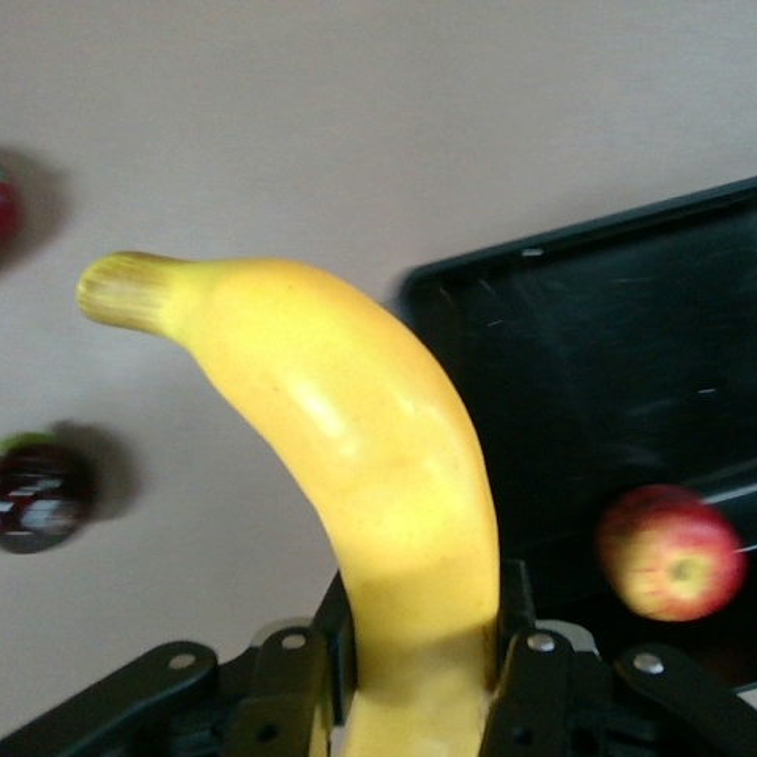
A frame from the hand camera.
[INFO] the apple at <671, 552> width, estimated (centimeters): 7.1
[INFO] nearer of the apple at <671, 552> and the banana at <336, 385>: banana
